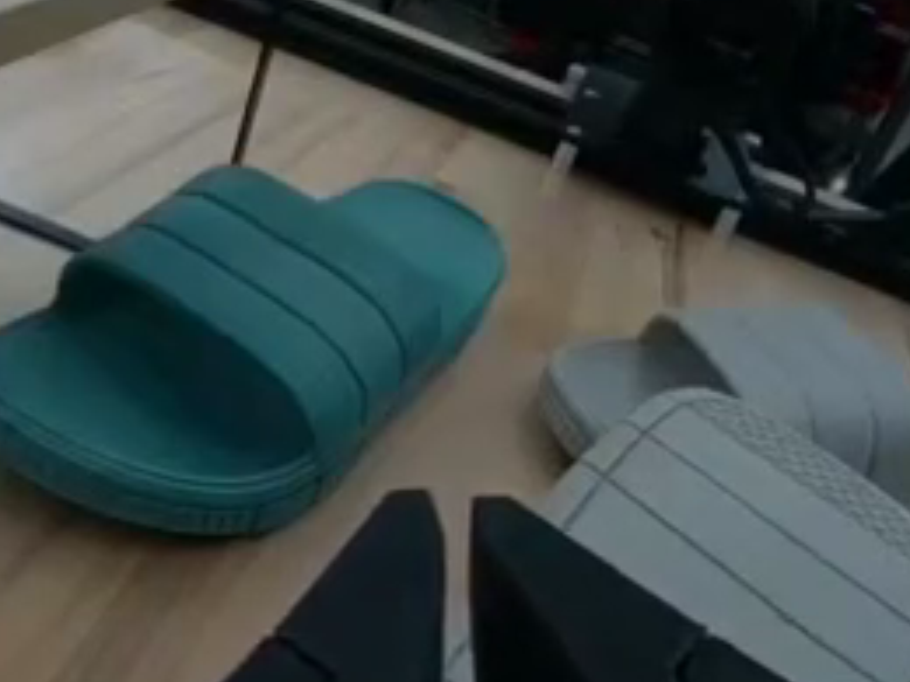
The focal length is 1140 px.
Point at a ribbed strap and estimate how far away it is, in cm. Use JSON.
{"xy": [271, 306], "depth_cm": 34.2}
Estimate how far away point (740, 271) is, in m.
0.65
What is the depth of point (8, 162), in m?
0.48
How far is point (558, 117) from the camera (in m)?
0.74
